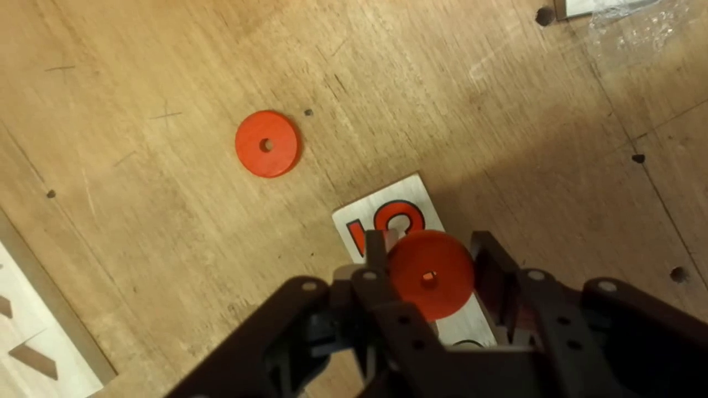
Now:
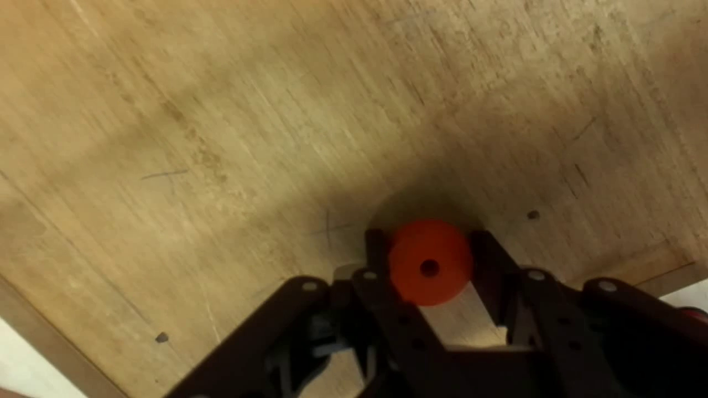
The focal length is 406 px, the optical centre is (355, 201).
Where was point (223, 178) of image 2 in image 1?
[97, 73]
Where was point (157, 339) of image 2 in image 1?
[48, 195]
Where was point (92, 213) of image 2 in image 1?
[12, 93]
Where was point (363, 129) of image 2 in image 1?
[189, 42]
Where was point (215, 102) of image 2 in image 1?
[94, 19]
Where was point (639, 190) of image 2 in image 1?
[383, 97]
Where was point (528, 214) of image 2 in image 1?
[305, 112]
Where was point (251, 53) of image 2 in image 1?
out of view
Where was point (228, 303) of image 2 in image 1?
[97, 169]
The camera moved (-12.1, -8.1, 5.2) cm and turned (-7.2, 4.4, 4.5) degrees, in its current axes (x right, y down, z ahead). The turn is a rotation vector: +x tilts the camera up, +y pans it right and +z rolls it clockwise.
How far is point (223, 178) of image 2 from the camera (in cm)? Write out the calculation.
Match in image 1: (97, 73)
Lens distortion: small
Without the rotation = (97, 73) rotated by (7.2, -4.4, -4.5) degrees = (24, 30)
Disparity in x = 24 - 223 = -199 px
Pixels from centre = 24 - 355 = -331 px
Depth = (focal length * move right - pixels from centre * move ahead) / disparity = (406 * (-12.1) - (-331) * 5.2) / (-199) = (-4912.6 - (-1721.2)) / (-199) = -3191.4 / (-199) = 16.0 cm
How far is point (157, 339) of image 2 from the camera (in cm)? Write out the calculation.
Match in image 1: (48, 195)
Lens distortion: small
Without the rotation = (48, 195) rotated by (7.2, -4.4, -4.5) degrees = (-8, 169)
Disparity in y = 169 - 339 = -170 px
Pixels from centre = 169 - 201 = -32 px
Depth = (focal length * move down - pixels from centre * move ahead) / disparity = (406 * (-8.1) - (-32) * 5.2) / (-170) = (-3288.6 - (-166.4)) / (-170) = -3122.2 / (-170) = 18.4 cm
